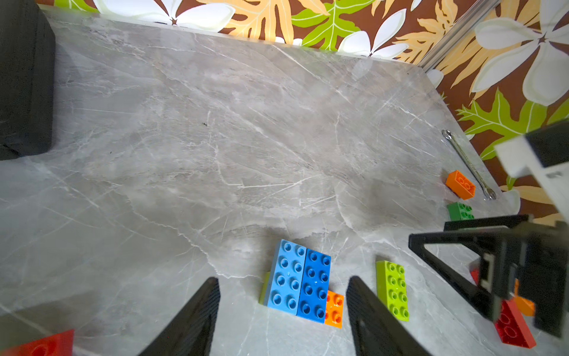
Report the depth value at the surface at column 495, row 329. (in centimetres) 31.4
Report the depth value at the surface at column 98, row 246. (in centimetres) 20.3
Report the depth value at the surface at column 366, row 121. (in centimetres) 42.3
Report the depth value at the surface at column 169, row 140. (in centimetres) 27.1
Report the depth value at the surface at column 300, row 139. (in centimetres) 34.5
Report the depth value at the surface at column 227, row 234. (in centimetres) 24.6
